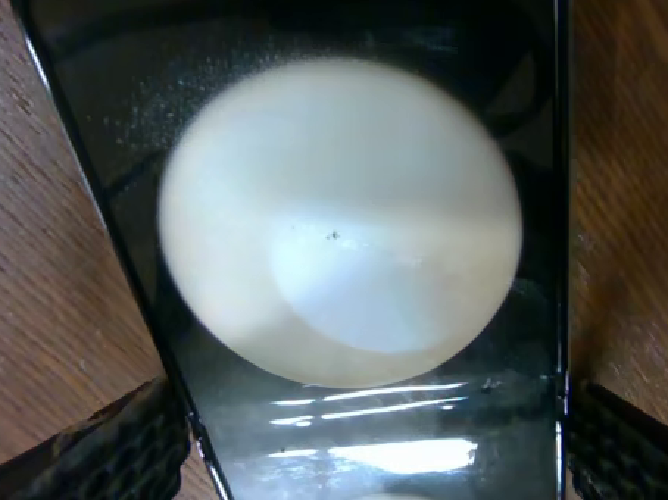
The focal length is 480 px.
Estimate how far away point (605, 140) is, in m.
0.077
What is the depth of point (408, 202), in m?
0.069
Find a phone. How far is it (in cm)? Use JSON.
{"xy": [146, 37], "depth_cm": 6.5}
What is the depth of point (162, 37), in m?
0.065
